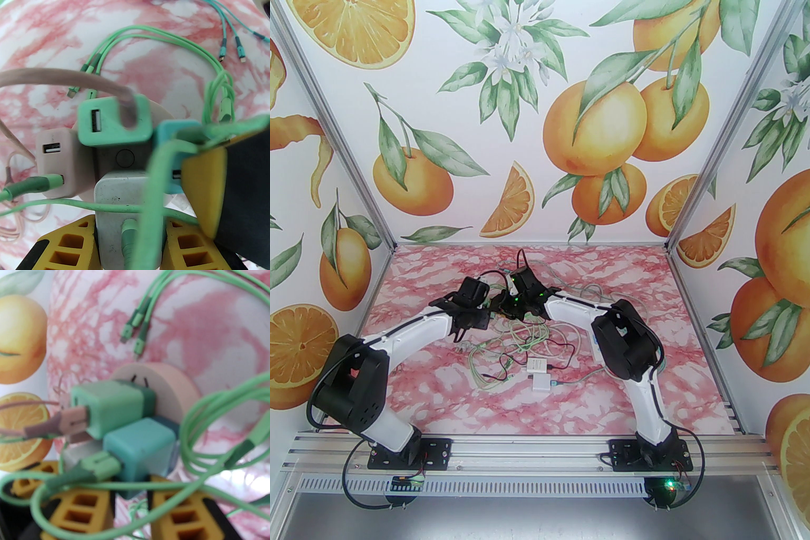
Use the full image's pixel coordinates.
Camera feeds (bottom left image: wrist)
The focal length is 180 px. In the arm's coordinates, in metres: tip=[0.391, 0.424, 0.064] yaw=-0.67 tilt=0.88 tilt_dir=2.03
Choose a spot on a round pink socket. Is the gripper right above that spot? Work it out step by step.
Round pink socket: pixel (174, 393)
Going straight down, the gripper lands at: (136, 485)
Error right in the image ≈ -0.002 m
Error up in the image ≈ 0.048 m
Image right, in the arm's axes = (cos(yaw), sin(yaw)) = (cos(-0.67), sin(-0.67)) = (0.784, -0.621)
Image up, in the arm's axes = (-sin(yaw), cos(yaw)) = (0.621, 0.784)
Move = error right × image right + error up × image up = -0.002 × (0.784, -0.621) + 0.048 × (0.621, 0.784) = (0.028, 0.039) m
New position = tip + move = (0.391, 0.424) + (0.028, 0.039) = (0.419, 0.463) m
Length of the move = √(0.028² + 0.039²) = 0.048 m
Lined up (within 0.02 m)? 0.048 ≥ 0.02, so no
